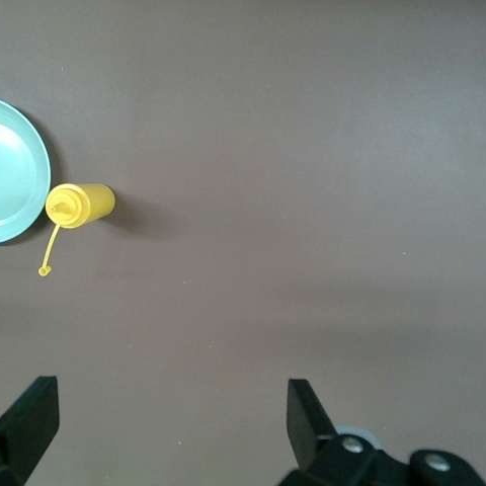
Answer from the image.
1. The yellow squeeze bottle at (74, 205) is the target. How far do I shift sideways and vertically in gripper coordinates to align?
12.0 cm to the left; 7.2 cm up
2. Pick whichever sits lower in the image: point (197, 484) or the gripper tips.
point (197, 484)
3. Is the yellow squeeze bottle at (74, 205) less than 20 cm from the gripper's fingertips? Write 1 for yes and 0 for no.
0
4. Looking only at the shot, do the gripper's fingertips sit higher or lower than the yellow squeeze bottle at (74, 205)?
lower
